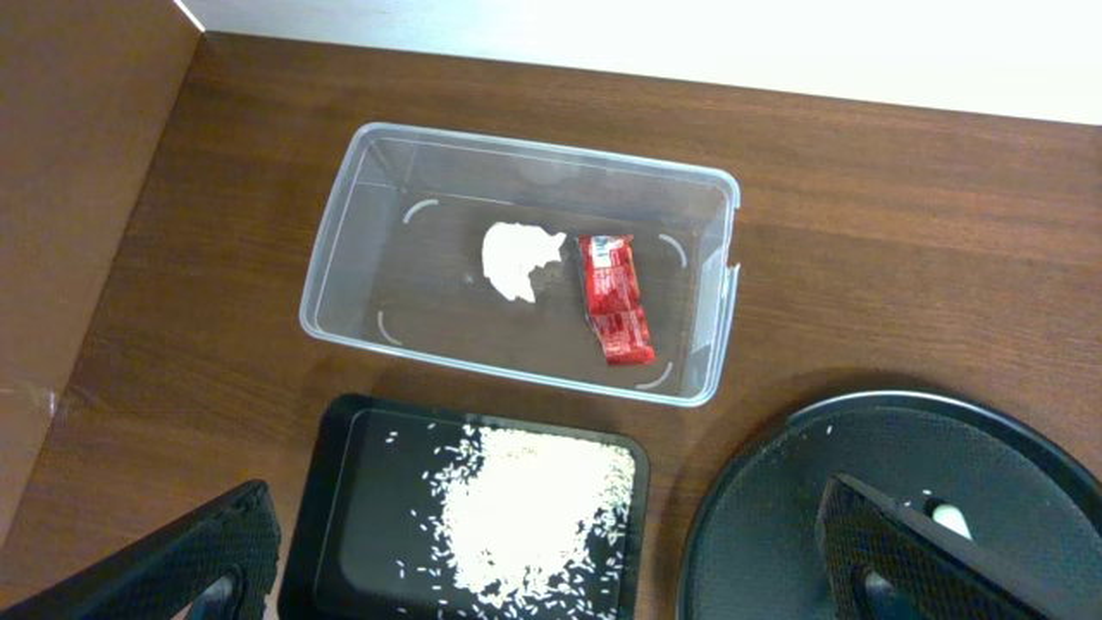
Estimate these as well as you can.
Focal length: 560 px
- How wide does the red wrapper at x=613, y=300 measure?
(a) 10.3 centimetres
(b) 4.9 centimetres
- b
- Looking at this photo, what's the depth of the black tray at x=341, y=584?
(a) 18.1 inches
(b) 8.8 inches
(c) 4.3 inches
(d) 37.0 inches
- a
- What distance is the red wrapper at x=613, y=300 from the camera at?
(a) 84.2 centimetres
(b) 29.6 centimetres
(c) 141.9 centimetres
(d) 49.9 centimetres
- d
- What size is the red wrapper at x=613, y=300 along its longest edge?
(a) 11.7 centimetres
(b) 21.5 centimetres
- a
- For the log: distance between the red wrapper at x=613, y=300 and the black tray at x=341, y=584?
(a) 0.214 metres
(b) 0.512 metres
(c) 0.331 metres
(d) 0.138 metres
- c
